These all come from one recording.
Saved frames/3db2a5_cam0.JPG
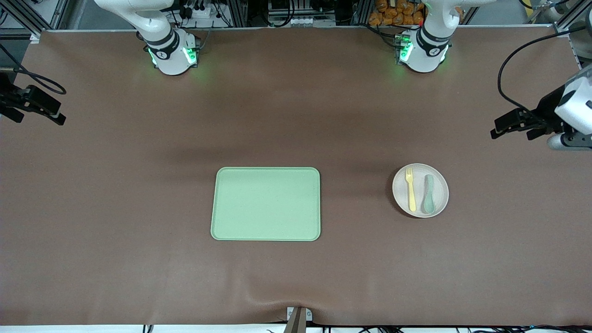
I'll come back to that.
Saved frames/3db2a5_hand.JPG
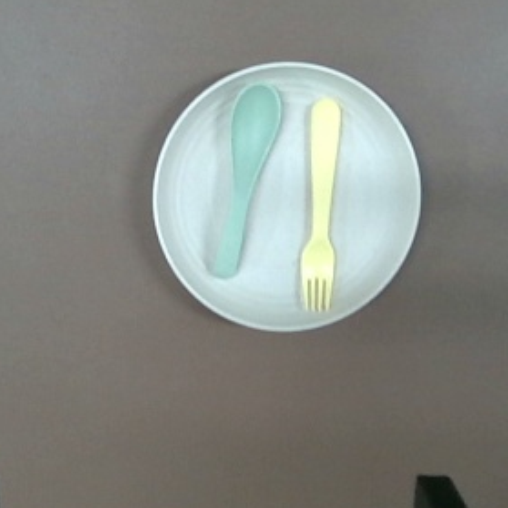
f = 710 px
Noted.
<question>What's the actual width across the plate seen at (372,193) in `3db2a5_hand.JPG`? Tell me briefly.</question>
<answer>20.0 centimetres wide.</answer>
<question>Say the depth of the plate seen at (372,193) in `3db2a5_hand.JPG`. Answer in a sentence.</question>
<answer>That's 54.6 centimetres.</answer>
